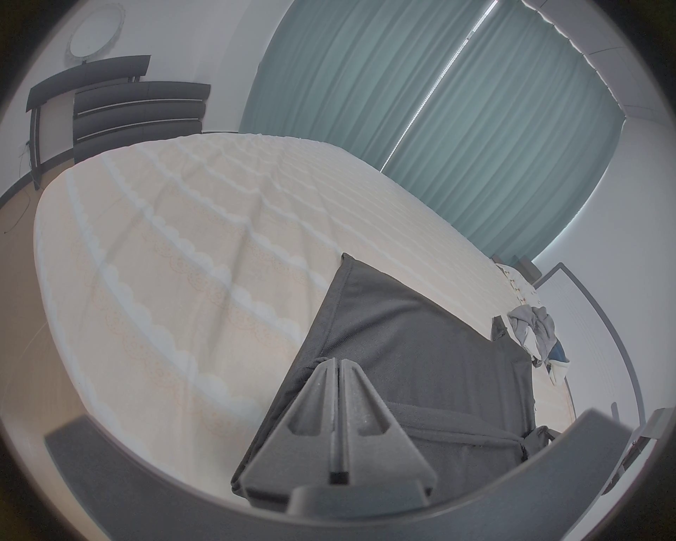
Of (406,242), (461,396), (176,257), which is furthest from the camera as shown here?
(406,242)

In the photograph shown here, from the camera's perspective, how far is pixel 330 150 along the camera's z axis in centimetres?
88.6

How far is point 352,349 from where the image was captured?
0.167 m

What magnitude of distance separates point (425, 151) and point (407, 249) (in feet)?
4.372

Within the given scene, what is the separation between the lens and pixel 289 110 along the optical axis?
1.380 meters

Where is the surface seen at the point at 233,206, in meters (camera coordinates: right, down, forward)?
(-0.145, -0.090, 0.226)

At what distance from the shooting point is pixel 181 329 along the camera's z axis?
4.33 inches

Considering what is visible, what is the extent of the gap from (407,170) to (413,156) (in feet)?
0.417

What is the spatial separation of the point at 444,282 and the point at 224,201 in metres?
0.471

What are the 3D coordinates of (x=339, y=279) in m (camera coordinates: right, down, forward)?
(0.003, 0.010, 0.229)

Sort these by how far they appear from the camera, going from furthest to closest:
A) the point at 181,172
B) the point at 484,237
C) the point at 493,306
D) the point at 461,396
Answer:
the point at 484,237, the point at 493,306, the point at 181,172, the point at 461,396

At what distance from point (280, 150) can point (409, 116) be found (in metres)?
1.293

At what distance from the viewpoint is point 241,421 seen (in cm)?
9.4

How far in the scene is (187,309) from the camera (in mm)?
121

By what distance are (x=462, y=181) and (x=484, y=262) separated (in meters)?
0.741

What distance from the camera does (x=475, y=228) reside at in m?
1.369

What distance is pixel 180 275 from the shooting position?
0.439 feet

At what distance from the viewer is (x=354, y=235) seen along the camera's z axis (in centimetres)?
33.1

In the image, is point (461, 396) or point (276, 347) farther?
point (461, 396)

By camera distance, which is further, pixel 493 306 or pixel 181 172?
pixel 493 306

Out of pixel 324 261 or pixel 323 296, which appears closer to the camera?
pixel 323 296

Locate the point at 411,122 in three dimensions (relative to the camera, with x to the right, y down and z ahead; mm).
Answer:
(588, -1183, 1139)

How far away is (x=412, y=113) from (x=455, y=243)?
114.9 centimetres
